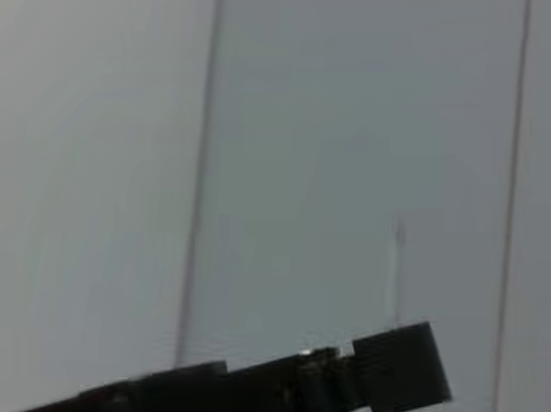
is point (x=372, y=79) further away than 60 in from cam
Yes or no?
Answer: No
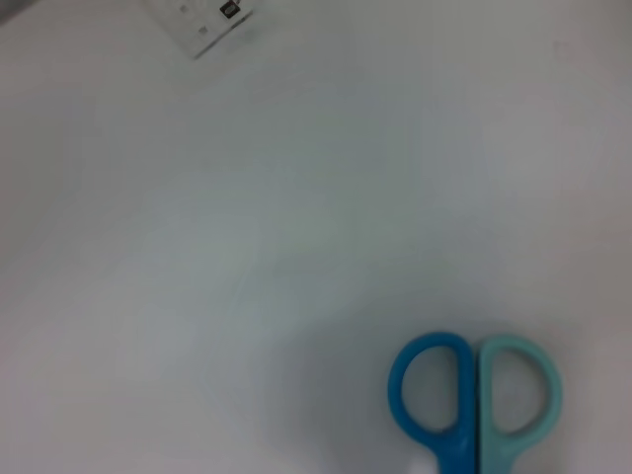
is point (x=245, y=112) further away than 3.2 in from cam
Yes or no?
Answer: Yes
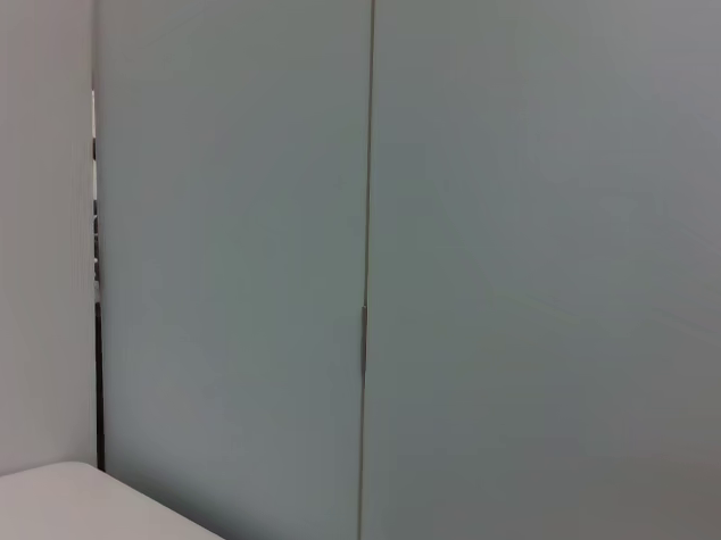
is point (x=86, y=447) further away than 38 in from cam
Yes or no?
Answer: No
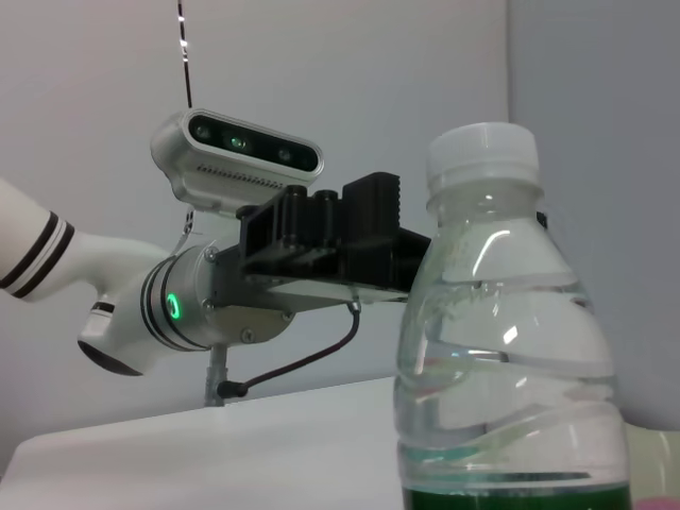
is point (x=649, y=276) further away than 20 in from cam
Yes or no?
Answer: Yes
